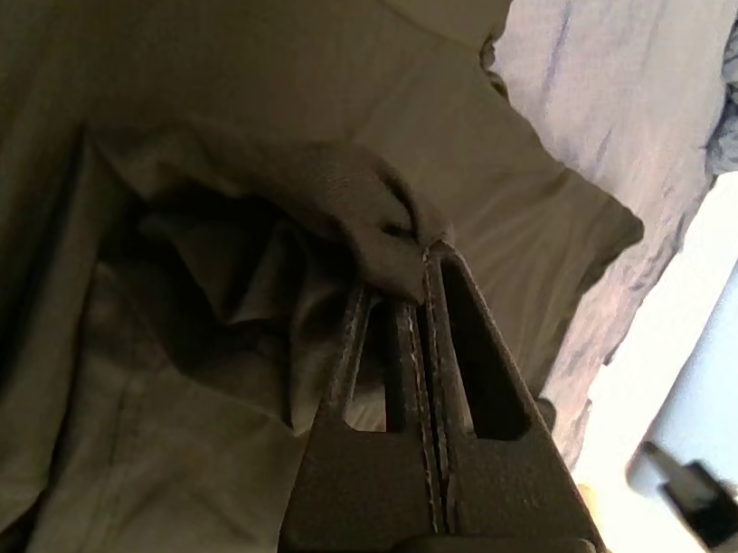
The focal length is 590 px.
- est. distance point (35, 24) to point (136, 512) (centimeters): 13.9
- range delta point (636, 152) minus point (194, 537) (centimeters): 37.2
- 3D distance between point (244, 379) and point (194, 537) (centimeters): 7.1
